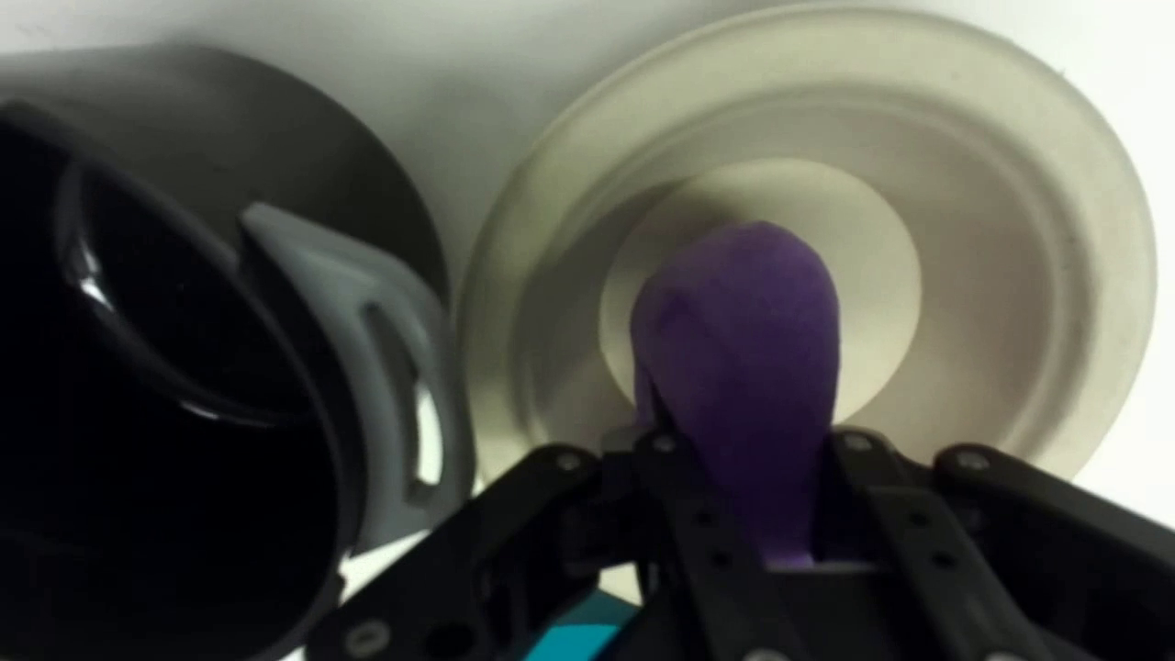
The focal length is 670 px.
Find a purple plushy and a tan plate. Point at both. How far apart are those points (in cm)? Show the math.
Purple plushy: at (739, 322), depth: about 13.3 cm
Tan plate: at (808, 50), depth: about 13.9 cm
Offset across the image: about 5.9 cm
Depth offset = 13.9 - 13.3 = 0.6 cm
Total distance = sqrt(offset across the image^2 + depth offset^2) = sqrt(5.9^2 + 0.6^2) = 5.9 cm
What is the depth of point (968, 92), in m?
0.142
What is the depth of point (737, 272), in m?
0.137
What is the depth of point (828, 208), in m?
0.172
